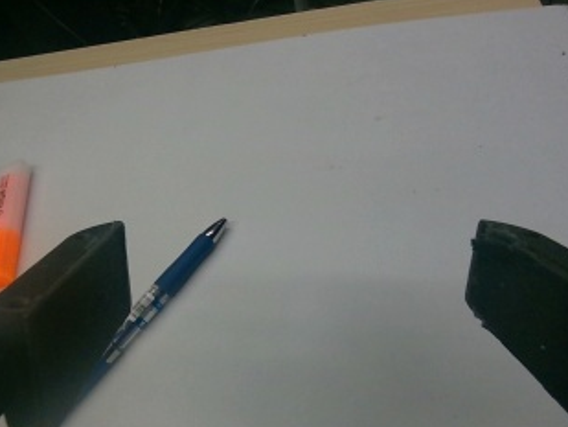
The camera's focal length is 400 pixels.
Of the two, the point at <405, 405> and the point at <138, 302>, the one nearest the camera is the point at <405, 405>.
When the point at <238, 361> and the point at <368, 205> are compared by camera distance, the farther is the point at <368, 205>.
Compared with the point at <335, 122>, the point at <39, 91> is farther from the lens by 131 mm.
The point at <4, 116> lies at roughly 387 mm from the camera.
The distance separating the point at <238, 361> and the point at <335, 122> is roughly 168 mm.
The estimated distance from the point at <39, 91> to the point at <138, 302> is 324 mm.
